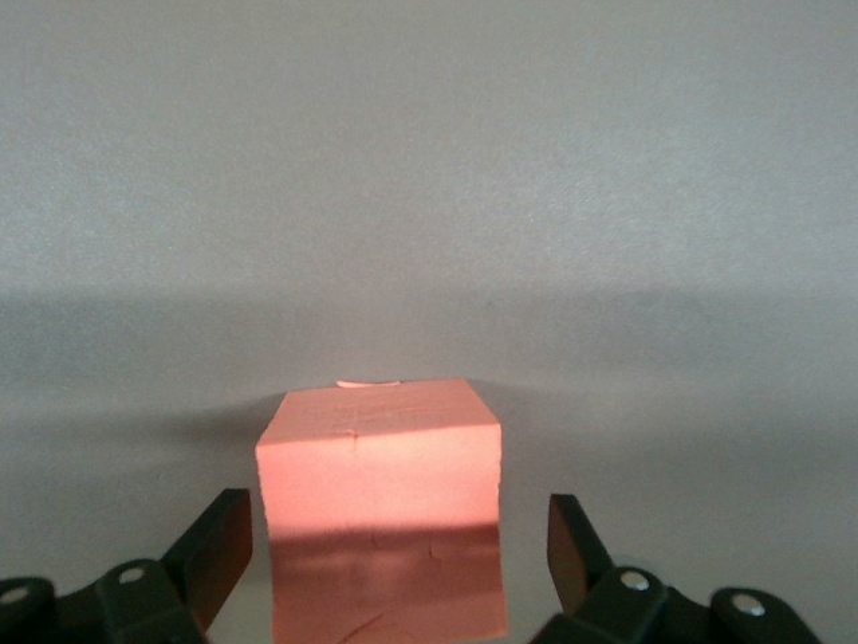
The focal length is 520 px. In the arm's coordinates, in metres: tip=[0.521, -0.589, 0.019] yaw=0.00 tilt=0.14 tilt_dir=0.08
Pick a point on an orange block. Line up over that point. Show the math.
Orange block: pixel (382, 503)
Going straight down, the gripper lands at: (400, 524)
Offset right in the image ≈ -0.006 m
Offset up in the image ≈ 0.023 m
Image right, in the arm's axes = (cos(yaw), sin(yaw)) = (cos(0.00), sin(0.00)) = (1.000, 0.000)
Image up, in the arm's axes = (-sin(yaw), cos(yaw)) = (0.000, 1.000)
Move = offset right * image right + offset up * image up = -0.006 * (1.000, 0.000) + 0.023 * (0.000, 1.000) = (-0.006, 0.023) m
Target = tip + move = (0.521, -0.589) + (-0.006, 0.023) = (0.515, -0.566) m
Length of the move = sqrt((-0.006)^2 + 0.023^2) = 0.024 m
Lined up to begin with (within 0.02 m)? 0.024 >= 0.02, so no
